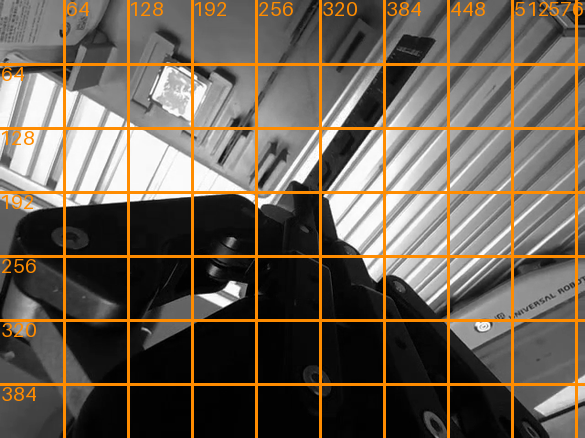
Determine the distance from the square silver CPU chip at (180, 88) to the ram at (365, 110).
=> 0.172 m
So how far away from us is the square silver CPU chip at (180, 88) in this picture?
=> 0.265 m
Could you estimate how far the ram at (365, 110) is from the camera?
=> 0.145 m
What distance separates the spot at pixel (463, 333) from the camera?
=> 0.358 m
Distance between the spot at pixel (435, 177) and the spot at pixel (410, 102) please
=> 0.072 m
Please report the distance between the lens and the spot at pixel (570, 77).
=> 0.275 m
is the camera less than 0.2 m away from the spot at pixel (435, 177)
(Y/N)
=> N
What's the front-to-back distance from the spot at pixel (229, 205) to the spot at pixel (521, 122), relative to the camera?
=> 0.183 m
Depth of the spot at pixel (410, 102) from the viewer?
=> 0.286 m
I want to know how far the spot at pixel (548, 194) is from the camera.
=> 0.322 m
